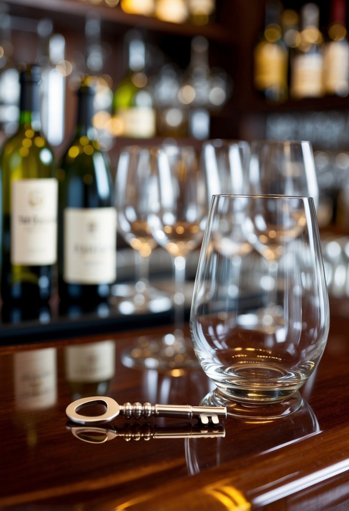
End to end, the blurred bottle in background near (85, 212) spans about 295 mm.
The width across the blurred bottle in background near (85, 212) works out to 72 mm.
